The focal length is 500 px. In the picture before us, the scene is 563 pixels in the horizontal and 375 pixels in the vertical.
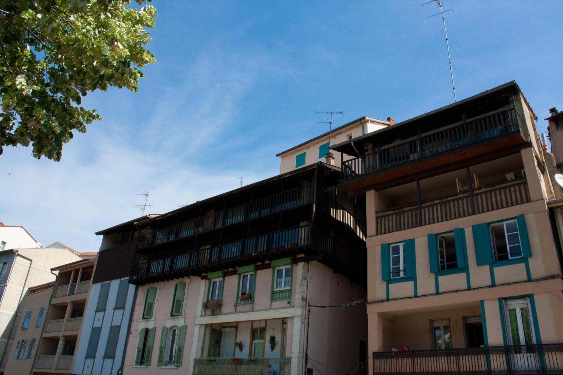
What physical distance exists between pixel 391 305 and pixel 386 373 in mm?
2416

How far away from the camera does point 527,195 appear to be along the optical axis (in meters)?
17.0

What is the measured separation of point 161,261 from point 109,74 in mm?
19391

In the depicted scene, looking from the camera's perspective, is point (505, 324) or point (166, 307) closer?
point (505, 324)

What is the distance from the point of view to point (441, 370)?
16609mm

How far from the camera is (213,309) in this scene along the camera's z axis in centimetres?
2469

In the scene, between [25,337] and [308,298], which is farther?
[25,337]

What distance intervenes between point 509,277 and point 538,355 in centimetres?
261

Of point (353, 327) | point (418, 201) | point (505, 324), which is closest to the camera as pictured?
point (505, 324)

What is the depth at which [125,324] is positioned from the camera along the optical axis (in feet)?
97.5

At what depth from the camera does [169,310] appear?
27172 mm

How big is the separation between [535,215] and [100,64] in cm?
1410

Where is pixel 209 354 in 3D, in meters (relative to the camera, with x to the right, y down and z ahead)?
(-3.49, 8.12, 24.16)

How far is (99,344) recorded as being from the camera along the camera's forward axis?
1206 inches

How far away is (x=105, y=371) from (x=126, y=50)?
23.7 meters

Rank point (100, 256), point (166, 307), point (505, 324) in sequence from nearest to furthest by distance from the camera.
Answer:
point (505, 324) < point (166, 307) < point (100, 256)

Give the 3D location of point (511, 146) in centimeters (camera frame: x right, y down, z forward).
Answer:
(828, -149, 1789)

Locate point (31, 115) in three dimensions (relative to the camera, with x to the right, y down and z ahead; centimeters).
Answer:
(-520, -149, 1034)

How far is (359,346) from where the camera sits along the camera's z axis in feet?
76.6

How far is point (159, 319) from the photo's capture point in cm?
2756

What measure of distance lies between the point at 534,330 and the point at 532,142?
6.87 metres

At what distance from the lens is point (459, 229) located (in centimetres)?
1798

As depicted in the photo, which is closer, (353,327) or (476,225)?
(476,225)
